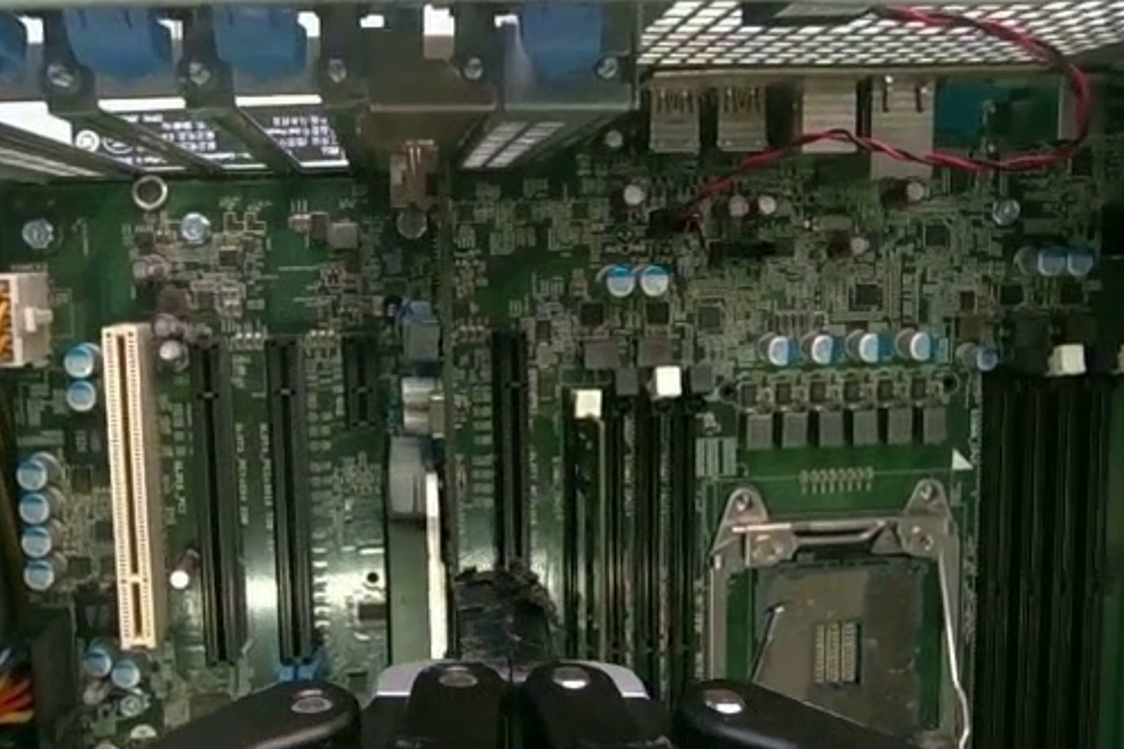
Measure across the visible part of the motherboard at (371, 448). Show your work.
True size ≈ 27.2 cm
Endpoints: (23, 460), (983, 427)
Apparent size = √((983 − 23)² + (460 − 427)²) = 961 px
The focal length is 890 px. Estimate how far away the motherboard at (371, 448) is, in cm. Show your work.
Distance = focal length × true size / apparent size = 890 × 27.2 / 961 = 25.2 cm
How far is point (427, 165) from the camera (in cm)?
18.9
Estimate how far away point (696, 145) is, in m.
0.231
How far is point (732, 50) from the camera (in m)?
0.194
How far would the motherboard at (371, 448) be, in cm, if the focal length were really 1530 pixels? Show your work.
Distance = focal length × true size / apparent size = 1530 × 27.2 / 961 = 43.3 cm
